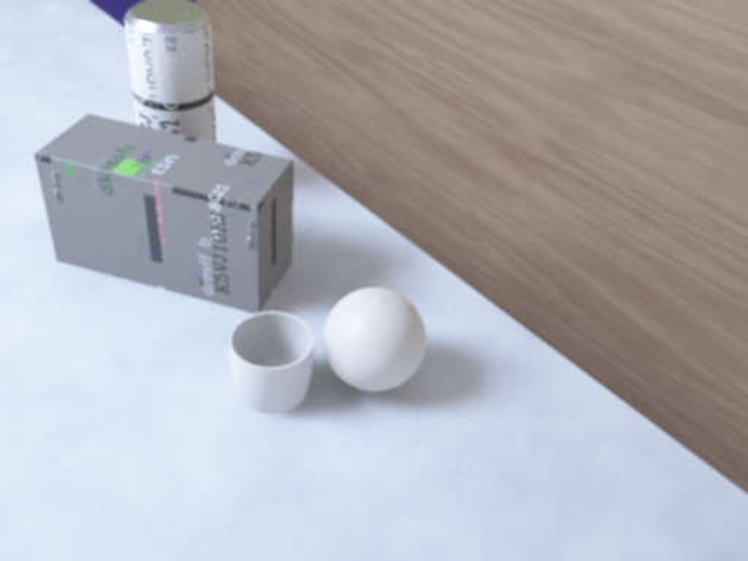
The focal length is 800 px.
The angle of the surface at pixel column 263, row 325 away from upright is 1 degree.
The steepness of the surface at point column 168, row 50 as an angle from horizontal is 90 degrees.
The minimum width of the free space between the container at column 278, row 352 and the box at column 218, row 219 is 3.9 centimetres.
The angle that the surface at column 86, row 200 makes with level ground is 90 degrees.
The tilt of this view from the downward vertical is 51 degrees.
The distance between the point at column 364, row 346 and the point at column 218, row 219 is 11.6 centimetres.
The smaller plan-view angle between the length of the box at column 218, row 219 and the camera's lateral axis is 17 degrees.
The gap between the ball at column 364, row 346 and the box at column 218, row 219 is 5.5 centimetres.
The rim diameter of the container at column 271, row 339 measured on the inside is 4.2 centimetres.
